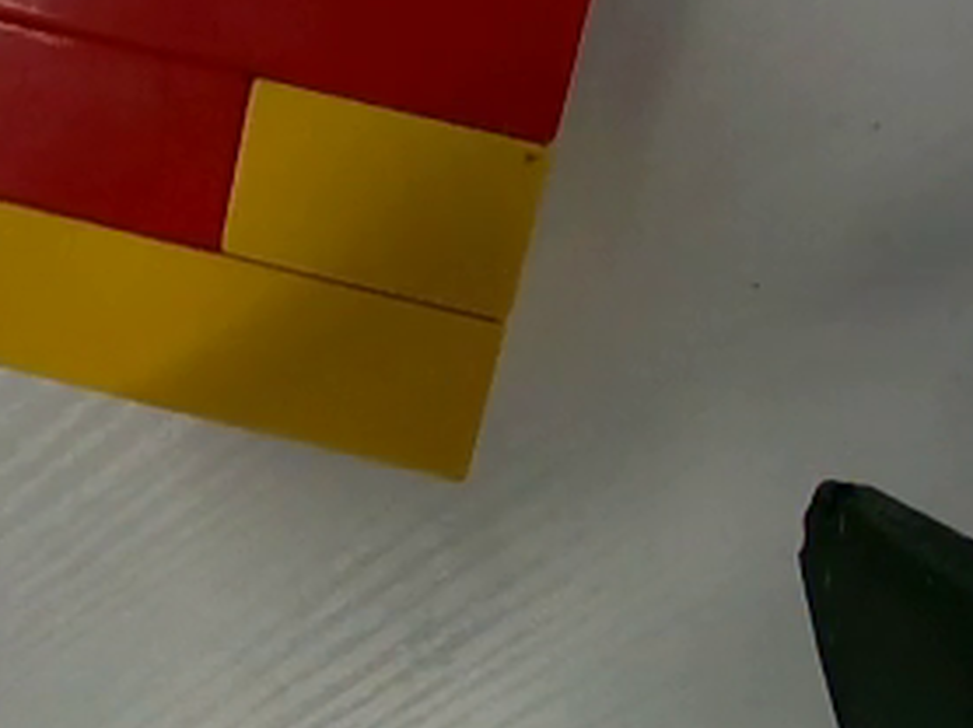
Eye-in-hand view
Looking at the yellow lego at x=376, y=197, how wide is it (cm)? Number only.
1.8

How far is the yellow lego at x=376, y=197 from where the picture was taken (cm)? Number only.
14.1

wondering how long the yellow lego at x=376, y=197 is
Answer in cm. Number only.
3.0

